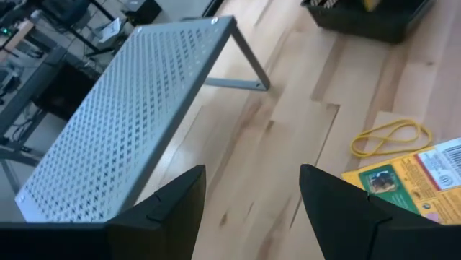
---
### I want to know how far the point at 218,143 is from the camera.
0.372 m

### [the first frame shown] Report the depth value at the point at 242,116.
0.374 m

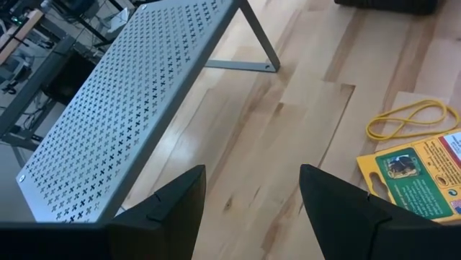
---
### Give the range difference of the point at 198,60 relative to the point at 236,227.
-0.043 m

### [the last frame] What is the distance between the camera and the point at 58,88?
2.224 m

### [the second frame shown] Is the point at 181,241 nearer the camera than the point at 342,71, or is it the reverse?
the point at 181,241

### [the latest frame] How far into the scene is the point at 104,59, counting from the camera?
0.345 m

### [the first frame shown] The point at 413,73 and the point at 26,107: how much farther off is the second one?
2.049 m

